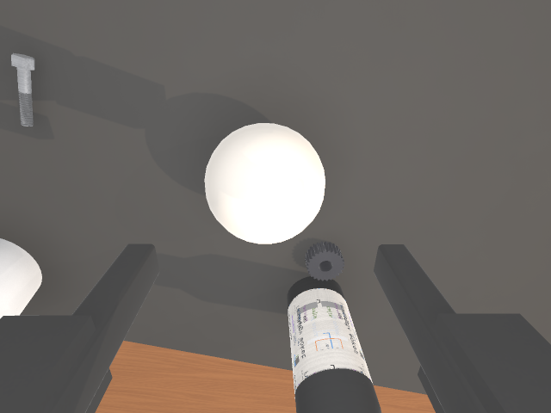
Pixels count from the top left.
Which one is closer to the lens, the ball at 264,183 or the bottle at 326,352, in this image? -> ball
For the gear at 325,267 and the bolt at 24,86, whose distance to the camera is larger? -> gear
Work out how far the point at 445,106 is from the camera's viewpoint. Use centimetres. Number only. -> 18
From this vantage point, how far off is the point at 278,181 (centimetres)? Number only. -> 13
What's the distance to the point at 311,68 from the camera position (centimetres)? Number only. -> 17
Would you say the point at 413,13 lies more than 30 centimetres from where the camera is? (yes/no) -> No
